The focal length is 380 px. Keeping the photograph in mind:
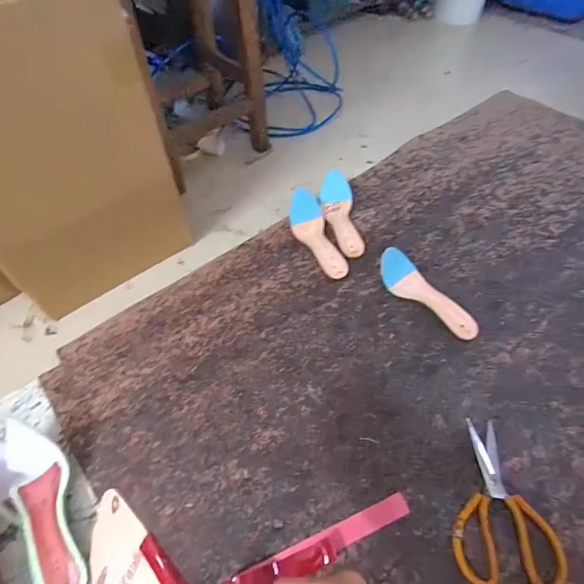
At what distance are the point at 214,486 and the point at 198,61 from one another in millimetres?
1030

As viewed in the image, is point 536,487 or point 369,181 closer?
point 536,487

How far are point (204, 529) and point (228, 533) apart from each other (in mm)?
34

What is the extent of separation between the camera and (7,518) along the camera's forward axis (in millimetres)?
522

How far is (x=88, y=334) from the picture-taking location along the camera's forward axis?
0.704 meters

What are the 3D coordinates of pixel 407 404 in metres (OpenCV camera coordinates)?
(0.187, 0.184, 0.620)

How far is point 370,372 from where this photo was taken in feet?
2.135

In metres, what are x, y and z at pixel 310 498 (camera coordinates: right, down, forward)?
(0.026, 0.294, 0.542)

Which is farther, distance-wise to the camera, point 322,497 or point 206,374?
point 206,374

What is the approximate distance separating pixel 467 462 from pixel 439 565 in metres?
0.139

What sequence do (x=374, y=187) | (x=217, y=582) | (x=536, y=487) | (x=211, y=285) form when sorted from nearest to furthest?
1. (x=217, y=582)
2. (x=536, y=487)
3. (x=211, y=285)
4. (x=374, y=187)

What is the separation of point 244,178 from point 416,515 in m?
0.828

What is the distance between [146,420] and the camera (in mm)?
610

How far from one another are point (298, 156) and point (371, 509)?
84.3 cm

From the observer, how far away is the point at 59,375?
2.159 feet

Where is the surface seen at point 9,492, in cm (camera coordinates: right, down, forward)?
(-38.9, 27.6, 52.4)

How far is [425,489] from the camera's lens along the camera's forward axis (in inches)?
21.44

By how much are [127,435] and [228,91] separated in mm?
942

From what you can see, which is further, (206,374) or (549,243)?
(549,243)

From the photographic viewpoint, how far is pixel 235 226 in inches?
34.12

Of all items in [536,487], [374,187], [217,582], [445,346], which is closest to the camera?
[217,582]

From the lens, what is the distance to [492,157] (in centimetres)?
101.7

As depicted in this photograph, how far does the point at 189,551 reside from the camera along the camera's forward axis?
504 millimetres
